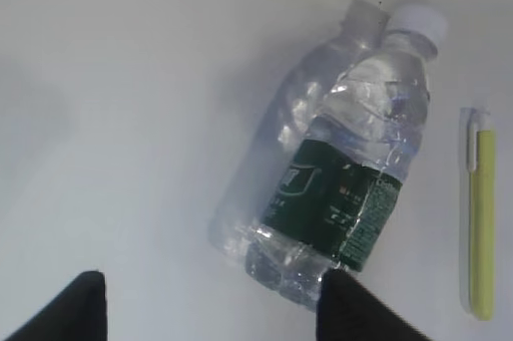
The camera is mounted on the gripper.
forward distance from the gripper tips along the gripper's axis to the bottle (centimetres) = 13.5
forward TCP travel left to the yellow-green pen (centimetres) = 17.8
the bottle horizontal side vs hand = right
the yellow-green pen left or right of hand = right
